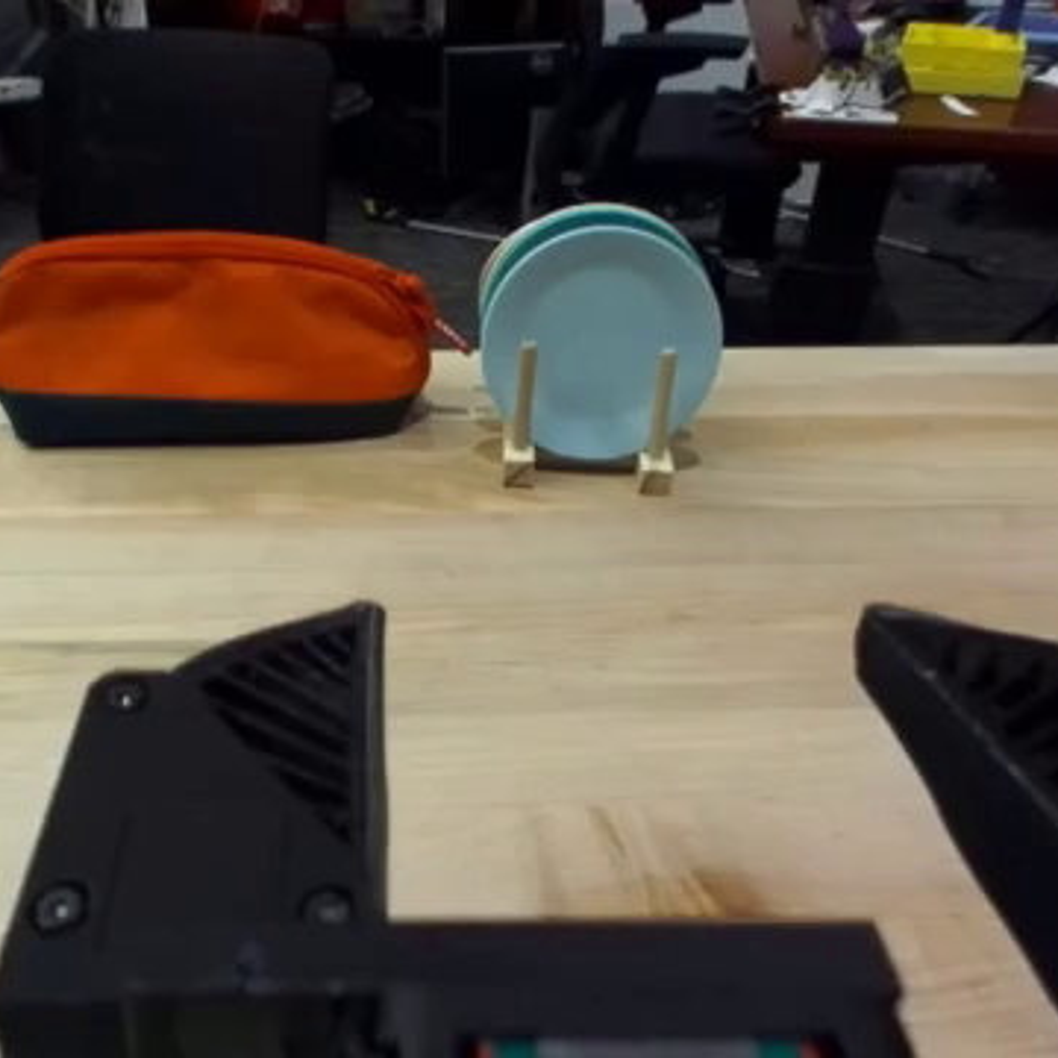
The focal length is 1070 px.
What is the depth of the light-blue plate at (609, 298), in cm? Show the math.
Actual size ~ 11.4 cm
Edge pixels: (492, 396), (711, 287)
Apparent size = sqrt((711 - 492)**2 + (396 - 287)**2) = 245 px
Depth = focal length * actual size / apparent size = 1070 * 11.4 / 245 = 49.8 cm
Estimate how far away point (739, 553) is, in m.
0.496
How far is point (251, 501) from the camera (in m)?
0.533
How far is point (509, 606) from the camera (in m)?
0.466
